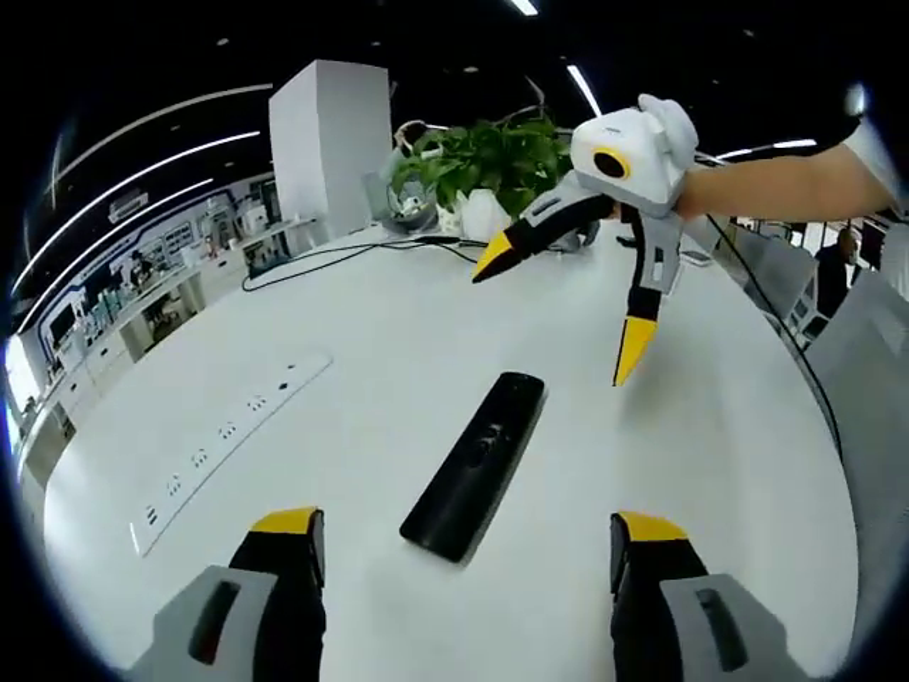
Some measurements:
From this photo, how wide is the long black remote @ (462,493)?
Approximately 1.6 inches
